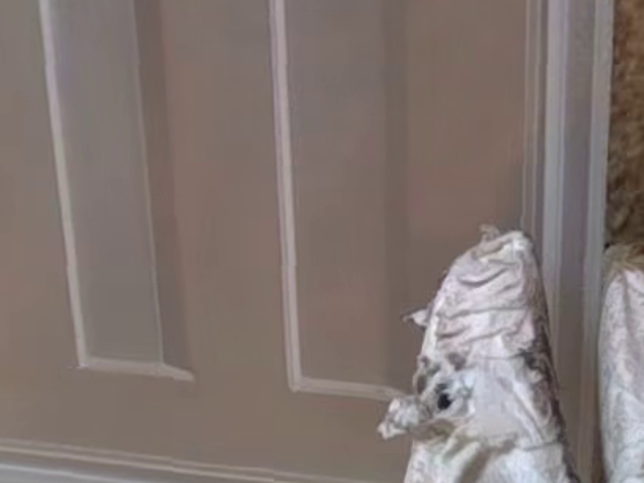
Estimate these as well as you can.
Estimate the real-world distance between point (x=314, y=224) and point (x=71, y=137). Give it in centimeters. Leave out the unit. 4.4
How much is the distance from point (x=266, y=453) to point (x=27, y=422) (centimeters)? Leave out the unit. 4.8
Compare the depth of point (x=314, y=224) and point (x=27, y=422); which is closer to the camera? point (x=314, y=224)
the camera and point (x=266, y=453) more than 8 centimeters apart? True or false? true
